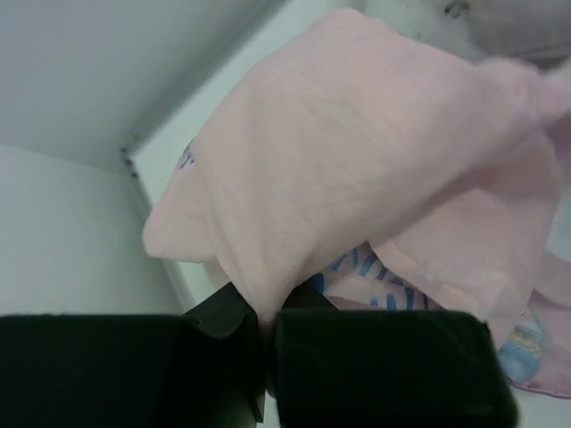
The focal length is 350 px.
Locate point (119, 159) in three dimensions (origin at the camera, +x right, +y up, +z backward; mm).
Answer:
(-322, 110, -658)

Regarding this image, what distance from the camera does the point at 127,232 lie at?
62.2cm

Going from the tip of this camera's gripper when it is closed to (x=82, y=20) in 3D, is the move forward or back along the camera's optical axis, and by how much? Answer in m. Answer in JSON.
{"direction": "forward", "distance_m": 0.289}

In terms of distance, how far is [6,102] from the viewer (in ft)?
1.566

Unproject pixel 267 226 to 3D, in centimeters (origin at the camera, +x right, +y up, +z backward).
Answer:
(-0.7, -0.3, -10.6)

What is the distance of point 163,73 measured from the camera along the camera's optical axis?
0.555 metres

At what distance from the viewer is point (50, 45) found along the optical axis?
1.460 ft

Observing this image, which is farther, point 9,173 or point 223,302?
point 9,173

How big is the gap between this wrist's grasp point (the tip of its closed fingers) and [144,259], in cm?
53.3

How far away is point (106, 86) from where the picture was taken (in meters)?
0.529

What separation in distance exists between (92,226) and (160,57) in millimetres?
290

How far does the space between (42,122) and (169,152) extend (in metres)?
0.193

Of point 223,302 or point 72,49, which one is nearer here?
point 223,302

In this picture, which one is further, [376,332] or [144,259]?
[144,259]

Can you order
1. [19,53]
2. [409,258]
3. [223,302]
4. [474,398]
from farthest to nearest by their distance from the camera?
[19,53] → [409,258] → [223,302] → [474,398]

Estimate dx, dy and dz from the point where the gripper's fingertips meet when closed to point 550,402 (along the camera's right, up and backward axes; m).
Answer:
(0.230, -0.143, -0.151)

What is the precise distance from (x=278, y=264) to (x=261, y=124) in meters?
0.049

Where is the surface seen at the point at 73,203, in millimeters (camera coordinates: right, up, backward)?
(-353, 22, -564)

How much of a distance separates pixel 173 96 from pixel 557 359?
585mm

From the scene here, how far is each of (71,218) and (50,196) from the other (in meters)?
0.045

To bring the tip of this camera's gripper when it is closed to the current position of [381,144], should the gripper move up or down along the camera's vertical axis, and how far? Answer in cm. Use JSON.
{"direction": "up", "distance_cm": 3.9}

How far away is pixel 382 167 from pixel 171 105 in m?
0.534

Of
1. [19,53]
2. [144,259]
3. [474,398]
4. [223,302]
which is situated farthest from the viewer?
[144,259]

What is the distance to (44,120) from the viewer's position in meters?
0.525

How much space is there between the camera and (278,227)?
10.5 centimetres

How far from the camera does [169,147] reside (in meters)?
0.555

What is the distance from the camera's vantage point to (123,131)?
0.612 metres
